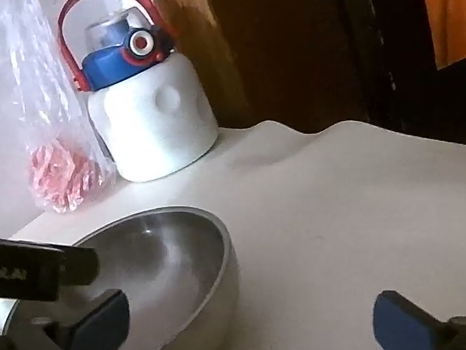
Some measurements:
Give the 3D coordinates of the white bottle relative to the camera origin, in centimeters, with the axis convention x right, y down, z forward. (-8.5, -5.7, 41.3)
